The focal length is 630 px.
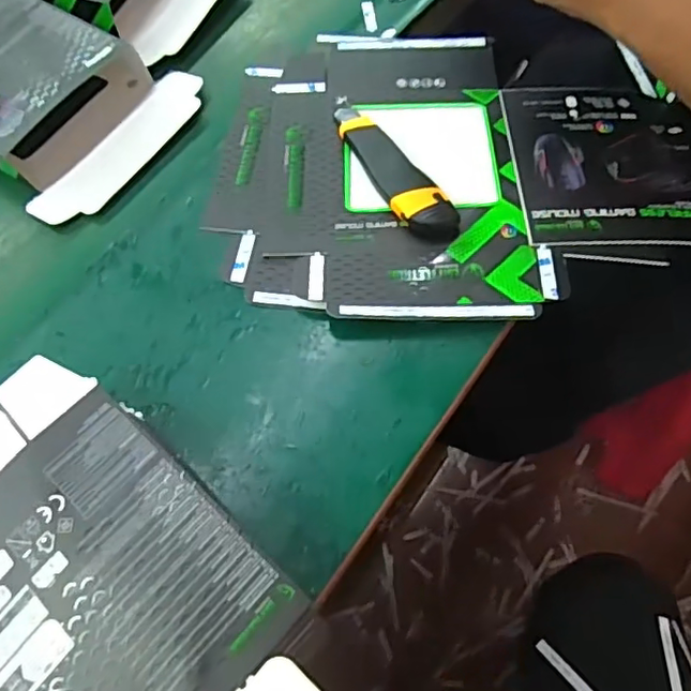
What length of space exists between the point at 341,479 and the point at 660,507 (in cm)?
92.7

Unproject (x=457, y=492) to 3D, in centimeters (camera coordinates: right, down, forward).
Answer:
(20.8, 27.2, 118.0)

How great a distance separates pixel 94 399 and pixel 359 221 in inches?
9.73

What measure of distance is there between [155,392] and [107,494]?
11.2 centimetres

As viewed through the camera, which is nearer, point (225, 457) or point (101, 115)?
point (225, 457)

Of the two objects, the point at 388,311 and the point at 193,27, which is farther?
the point at 193,27

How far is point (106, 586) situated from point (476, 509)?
3.041 feet

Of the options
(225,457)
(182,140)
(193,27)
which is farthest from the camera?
(193,27)

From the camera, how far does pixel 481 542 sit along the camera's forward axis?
112.3 cm

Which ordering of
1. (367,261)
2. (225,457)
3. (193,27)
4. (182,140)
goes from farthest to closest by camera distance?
(193,27), (182,140), (367,261), (225,457)

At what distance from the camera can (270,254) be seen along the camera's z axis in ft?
1.64

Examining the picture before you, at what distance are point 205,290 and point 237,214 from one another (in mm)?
78

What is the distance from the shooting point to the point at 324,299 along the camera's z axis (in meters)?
0.47

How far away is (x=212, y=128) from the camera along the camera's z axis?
574 millimetres

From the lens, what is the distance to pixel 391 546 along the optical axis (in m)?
1.14

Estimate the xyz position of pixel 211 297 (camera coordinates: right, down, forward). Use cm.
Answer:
(-10.5, -3.8, 48.7)

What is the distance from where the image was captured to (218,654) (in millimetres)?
312

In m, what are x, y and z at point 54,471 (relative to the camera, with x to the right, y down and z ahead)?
(-0.168, 0.073, 0.357)

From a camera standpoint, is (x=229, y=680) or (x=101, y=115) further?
(x=101, y=115)

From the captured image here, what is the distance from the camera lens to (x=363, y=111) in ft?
1.83

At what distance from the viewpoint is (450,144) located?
539 mm

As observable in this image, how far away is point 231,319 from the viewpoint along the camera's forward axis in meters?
0.48

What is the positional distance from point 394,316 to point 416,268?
0.151 ft
